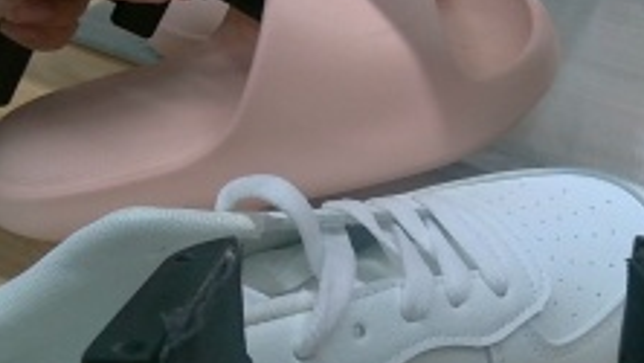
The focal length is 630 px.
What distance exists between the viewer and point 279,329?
0.428 feet

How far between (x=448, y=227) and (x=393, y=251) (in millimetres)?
22

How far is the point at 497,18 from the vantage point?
0.957ft

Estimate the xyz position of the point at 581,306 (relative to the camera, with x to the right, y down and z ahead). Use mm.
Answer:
(76, 36, 176)

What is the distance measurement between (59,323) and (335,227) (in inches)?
3.01

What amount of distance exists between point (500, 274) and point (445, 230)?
0.02 m

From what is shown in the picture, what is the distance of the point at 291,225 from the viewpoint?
170 millimetres

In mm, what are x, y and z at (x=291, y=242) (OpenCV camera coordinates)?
(-8, 17, 179)

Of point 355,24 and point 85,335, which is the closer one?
point 85,335

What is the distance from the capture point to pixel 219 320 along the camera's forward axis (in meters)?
0.09

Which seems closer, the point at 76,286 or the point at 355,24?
the point at 76,286

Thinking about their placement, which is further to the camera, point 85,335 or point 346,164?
point 346,164

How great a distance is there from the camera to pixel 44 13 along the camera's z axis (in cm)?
24.9

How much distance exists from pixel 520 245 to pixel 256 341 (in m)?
0.09

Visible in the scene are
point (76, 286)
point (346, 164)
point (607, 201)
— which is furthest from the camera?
point (346, 164)

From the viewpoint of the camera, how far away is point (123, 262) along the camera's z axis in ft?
0.53

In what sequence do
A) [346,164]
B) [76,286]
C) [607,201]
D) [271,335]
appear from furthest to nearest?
1. [346,164]
2. [607,201]
3. [76,286]
4. [271,335]

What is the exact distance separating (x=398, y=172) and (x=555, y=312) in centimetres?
10.8

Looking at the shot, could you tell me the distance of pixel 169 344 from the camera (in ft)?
0.23

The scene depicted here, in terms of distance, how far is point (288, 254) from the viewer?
0.591 feet

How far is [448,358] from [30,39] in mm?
203

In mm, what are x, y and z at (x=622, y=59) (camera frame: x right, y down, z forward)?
(181, -74, 373)

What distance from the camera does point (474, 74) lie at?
26.5 cm
